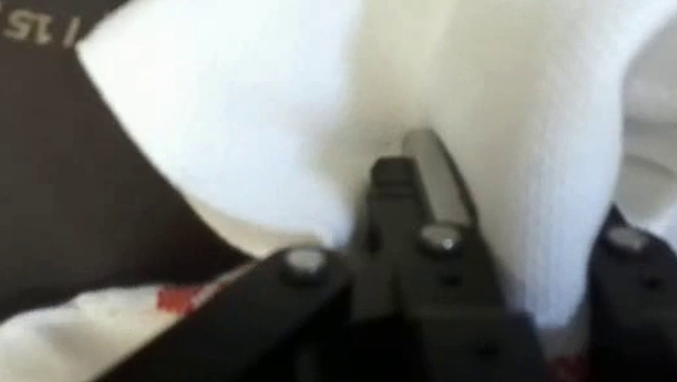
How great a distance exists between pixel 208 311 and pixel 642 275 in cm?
5.7

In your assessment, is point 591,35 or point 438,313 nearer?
point 438,313

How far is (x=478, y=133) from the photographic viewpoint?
14.1 cm

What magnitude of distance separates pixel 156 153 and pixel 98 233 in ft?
0.136

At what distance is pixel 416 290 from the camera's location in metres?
0.119

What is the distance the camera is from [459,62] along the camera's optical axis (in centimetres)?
14.5

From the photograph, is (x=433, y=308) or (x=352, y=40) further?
(x=352, y=40)

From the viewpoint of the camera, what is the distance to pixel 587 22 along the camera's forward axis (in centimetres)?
12.9

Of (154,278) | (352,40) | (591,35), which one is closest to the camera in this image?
(591,35)

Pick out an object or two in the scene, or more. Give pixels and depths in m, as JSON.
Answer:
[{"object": "bunched towel", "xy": [491, 16], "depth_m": 0.138}]

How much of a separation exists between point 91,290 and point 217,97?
6.1cm

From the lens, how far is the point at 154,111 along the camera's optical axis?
149 millimetres

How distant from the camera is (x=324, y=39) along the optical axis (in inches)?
5.98

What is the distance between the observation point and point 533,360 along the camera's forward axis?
10.0 cm

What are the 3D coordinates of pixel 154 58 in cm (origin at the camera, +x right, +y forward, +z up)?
(-2.9, 14.8, 2.1)

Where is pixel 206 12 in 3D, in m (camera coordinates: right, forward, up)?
(-0.021, 0.148, 0.029)

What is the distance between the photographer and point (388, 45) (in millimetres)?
153

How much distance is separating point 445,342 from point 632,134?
2.60 inches
